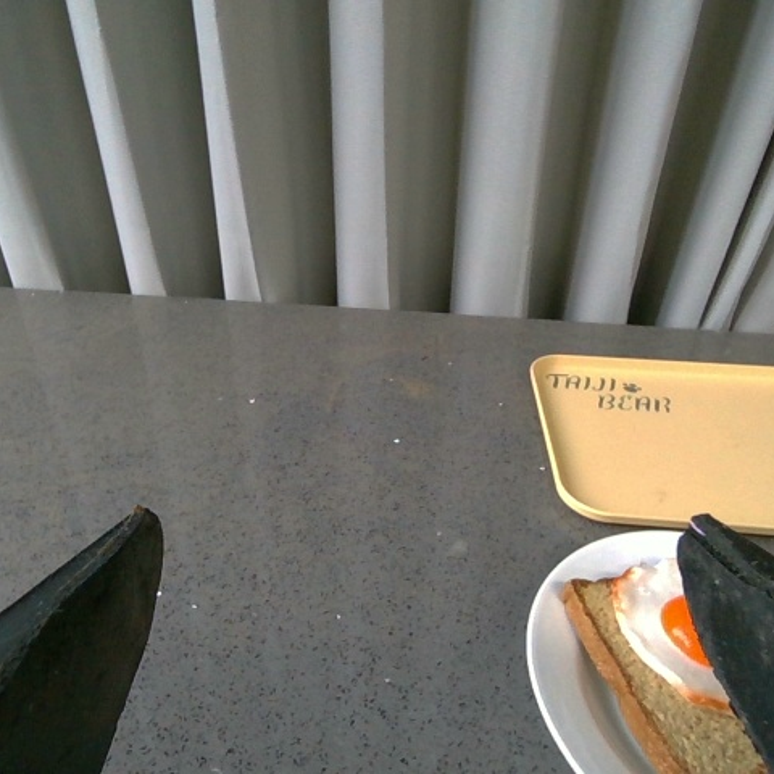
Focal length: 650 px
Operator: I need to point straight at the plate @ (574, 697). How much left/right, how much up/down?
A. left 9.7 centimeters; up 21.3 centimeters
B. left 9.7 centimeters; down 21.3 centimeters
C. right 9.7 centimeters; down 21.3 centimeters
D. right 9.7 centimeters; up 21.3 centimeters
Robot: C.
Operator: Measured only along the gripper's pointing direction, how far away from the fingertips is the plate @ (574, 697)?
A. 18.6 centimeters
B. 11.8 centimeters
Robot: B.
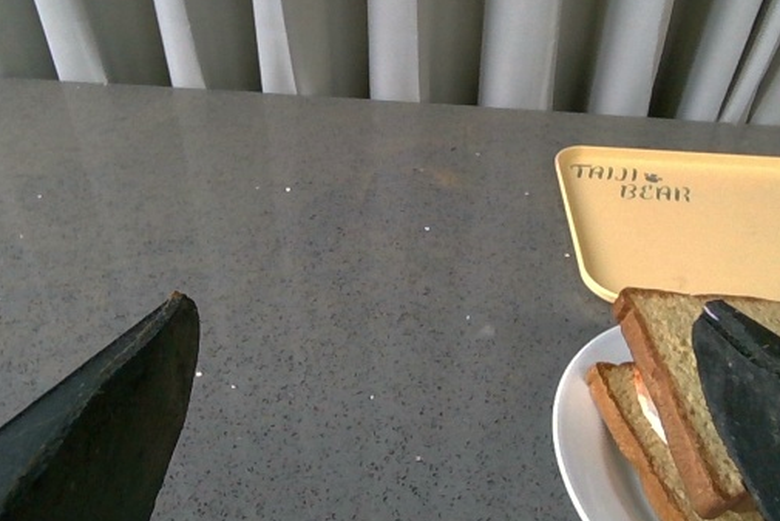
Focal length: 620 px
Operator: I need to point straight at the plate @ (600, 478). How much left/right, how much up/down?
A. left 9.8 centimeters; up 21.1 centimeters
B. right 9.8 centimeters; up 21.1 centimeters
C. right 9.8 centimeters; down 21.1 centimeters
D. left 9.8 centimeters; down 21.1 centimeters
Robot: C.
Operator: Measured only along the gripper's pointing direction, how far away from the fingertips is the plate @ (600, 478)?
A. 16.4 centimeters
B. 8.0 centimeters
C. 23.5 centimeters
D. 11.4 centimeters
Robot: D.
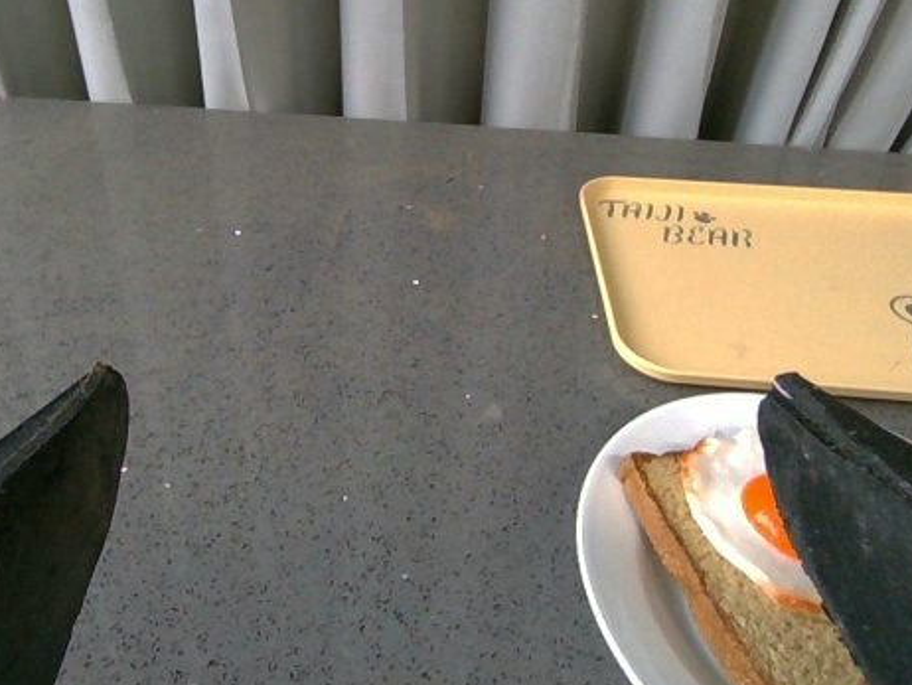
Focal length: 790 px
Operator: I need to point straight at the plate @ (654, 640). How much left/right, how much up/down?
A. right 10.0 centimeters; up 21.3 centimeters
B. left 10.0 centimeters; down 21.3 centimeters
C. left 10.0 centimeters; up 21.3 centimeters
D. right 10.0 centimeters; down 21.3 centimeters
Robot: D.
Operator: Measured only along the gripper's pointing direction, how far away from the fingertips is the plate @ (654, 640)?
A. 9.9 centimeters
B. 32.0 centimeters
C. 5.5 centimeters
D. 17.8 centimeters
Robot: A.
